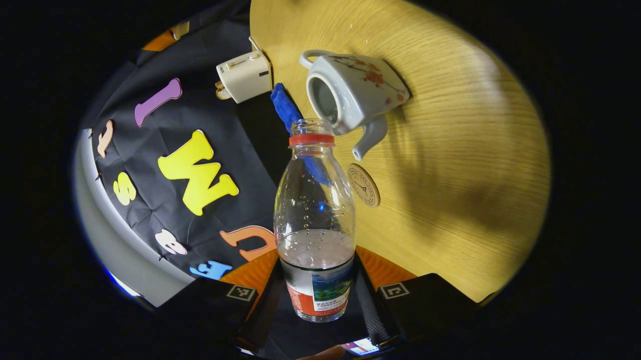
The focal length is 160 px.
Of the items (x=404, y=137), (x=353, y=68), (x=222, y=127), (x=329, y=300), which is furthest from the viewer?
(x=222, y=127)

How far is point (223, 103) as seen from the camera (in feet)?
1.570

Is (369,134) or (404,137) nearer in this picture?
(369,134)

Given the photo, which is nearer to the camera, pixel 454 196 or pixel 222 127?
pixel 454 196

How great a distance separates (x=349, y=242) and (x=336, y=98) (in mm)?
104

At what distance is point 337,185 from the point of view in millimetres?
97

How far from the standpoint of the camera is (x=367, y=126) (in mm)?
105

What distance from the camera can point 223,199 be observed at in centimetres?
60.1

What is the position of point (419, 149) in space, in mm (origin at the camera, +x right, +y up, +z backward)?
(91, 33, -122)

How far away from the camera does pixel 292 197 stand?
0.093 metres

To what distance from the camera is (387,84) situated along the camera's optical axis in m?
0.079

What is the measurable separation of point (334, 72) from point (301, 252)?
0.123 meters

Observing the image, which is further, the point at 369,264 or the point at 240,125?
the point at 240,125

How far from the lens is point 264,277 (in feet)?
0.267

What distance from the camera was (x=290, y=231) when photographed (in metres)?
0.091

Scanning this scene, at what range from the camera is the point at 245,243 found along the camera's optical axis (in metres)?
0.691

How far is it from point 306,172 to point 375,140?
0.194 feet

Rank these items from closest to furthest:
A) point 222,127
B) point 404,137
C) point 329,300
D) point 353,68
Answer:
point 353,68
point 329,300
point 404,137
point 222,127

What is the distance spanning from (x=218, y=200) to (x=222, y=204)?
0.084ft

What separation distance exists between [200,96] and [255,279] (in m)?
0.752

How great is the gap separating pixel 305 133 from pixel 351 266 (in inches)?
4.43

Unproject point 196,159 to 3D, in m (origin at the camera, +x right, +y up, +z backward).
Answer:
(-0.522, 0.109, -0.514)

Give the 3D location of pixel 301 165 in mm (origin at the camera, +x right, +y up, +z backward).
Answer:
(-11, 11, -95)
